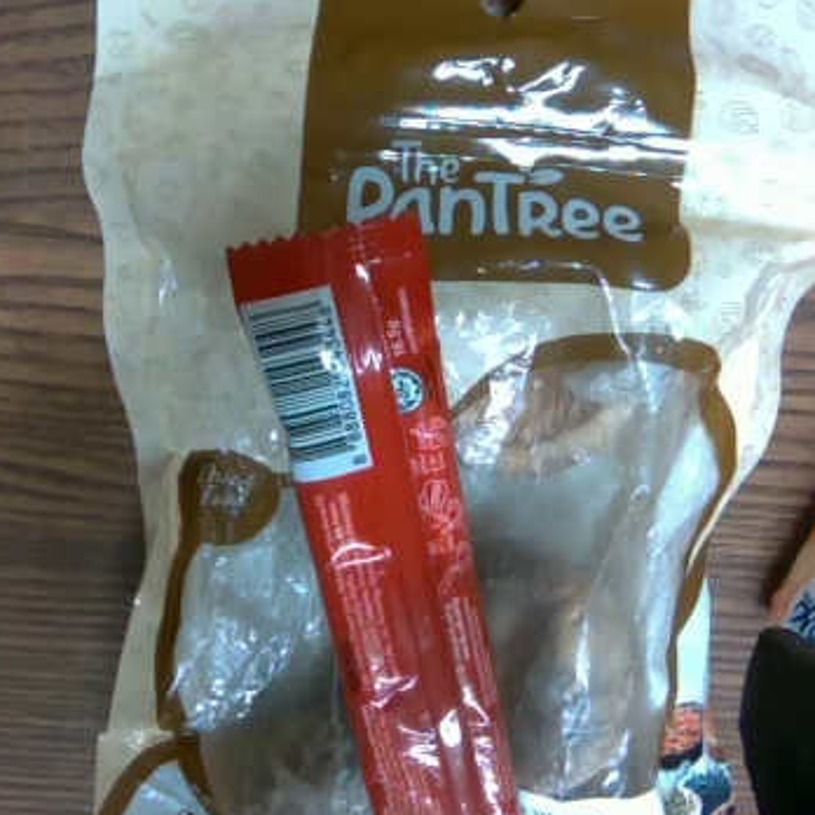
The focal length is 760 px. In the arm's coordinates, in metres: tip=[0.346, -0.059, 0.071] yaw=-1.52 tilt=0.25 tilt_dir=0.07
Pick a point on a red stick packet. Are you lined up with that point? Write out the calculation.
Red stick packet: pixel (382, 542)
Where the gripper would land: (345, 540)
Gap right in the picture ≈ 0.006 m
Gap up in the picture ≈ 0.000 m
Picture right, in the arm's axes = (cos(yaw), sin(yaw)) = (cos(-1.52), sin(-1.52)) = (0.051, -0.999)
Picture up, in the arm's axes = (-sin(yaw), cos(yaw)) = (0.999, 0.051)
Move = gap right × picture right + gap up × picture up = 0.006 × (0.051, -0.999) + 0.000 × (0.999, 0.051) = (0.000, -0.006) m
New position = tip + move = (0.346, -0.059) + (0.000, -0.006) = (0.346, -0.065) m
Length of the move = √(0.000² + (-0.006)²) = 0.006 m
Lined up (within 0.02 m)? 0.006 < 0.02, so yes
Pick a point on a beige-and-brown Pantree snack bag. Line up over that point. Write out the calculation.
Beige-and-brown Pantree snack bag: pixel (537, 237)
Where the gripper would land: (345, 540)
Gap right in the picture ≈ 0.033 m
Gap up in the picture ≈ 0.053 m
Picture right, in the arm's axes = (cos(yaw), sin(yaw)) = (cos(-1.52), sin(-1.52)) = (0.051, -0.999)
Picture up, in the arm's axes = (-sin(yaw), cos(yaw)) = (0.999, 0.051)
Move = gap right × picture right + gap up × picture up = 0.033 × (0.051, -0.999) + 0.053 × (0.999, 0.051) = (0.055, -0.030) m
New position = tip + move = (0.346, -0.059) + (0.055, -0.030) = (0.401, -0.089) m
Length of the move = √(0.055² + (-0.030)²) = 0.063 m
Lined up to begin with (within 0.02 m)? 0.063 ≥ 0.02, so no
